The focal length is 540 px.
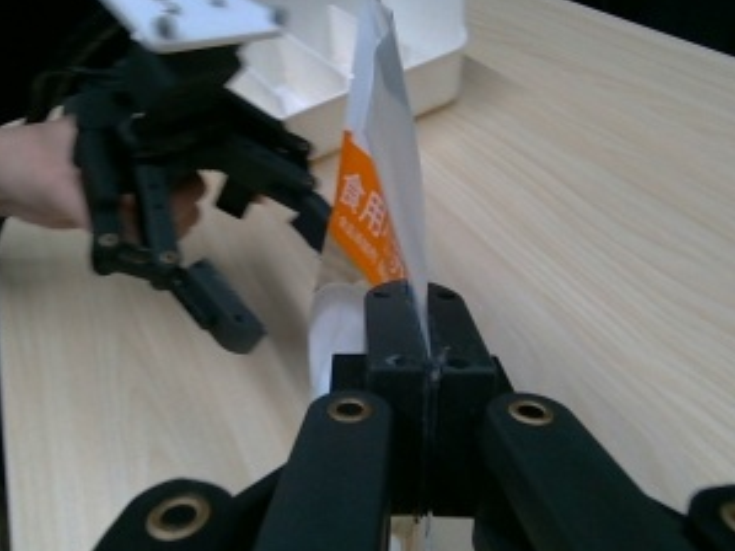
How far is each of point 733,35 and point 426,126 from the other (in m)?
1.180

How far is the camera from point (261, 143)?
0.863 feet

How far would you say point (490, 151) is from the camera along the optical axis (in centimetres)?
40.1

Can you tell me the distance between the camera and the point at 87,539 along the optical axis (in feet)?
0.761

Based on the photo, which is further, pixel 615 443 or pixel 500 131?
pixel 500 131

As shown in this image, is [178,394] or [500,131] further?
[500,131]

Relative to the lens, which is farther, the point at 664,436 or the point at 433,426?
the point at 664,436

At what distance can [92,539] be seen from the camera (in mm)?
232

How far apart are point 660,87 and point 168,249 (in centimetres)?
41.4

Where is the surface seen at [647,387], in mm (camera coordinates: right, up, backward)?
(132, -53, -253)

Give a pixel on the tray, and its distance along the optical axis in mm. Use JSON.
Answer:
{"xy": [426, 35], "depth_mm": 468}

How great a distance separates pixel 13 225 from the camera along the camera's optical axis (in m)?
0.402

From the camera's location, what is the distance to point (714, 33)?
4.053ft

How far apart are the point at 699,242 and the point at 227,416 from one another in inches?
11.11

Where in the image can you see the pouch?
(384, 173)

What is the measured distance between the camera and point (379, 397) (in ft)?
0.236

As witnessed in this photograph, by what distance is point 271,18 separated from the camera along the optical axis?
221 mm

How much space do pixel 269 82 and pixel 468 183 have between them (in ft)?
0.737

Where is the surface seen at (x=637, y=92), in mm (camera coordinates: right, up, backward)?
(218, 148, -435)
